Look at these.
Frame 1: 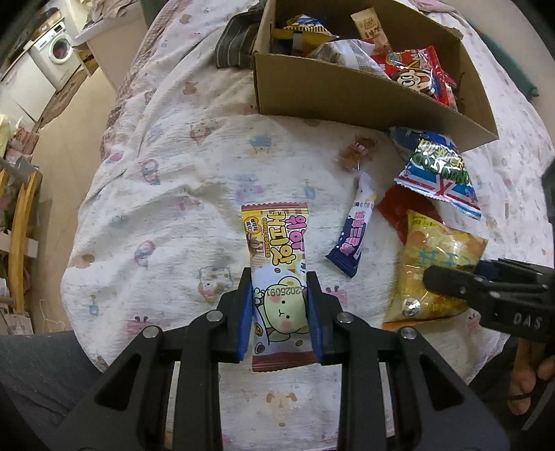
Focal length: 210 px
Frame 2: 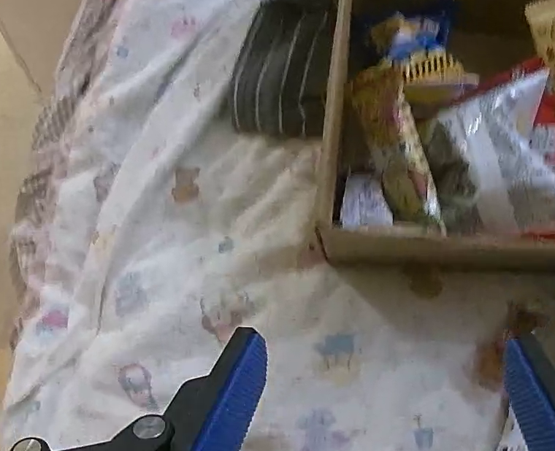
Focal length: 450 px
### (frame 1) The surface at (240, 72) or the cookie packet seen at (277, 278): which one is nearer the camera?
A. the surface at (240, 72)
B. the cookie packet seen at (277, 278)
B

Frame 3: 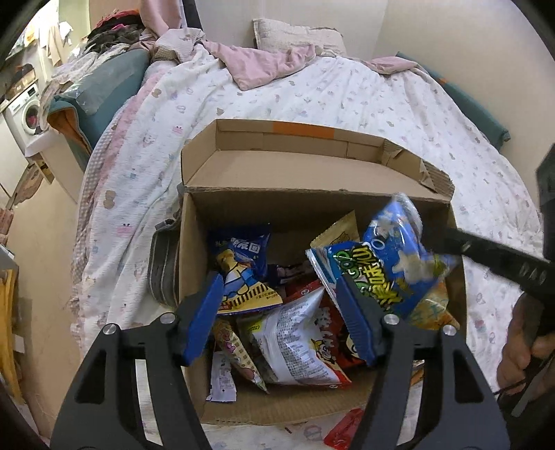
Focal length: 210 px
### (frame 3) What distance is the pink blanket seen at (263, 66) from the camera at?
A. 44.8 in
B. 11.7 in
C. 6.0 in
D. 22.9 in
D

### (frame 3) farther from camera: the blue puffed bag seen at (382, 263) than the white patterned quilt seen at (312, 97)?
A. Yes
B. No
B

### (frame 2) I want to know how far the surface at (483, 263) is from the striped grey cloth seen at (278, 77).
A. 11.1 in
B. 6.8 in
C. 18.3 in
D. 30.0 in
B

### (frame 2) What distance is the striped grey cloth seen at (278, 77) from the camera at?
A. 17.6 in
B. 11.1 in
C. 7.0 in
B

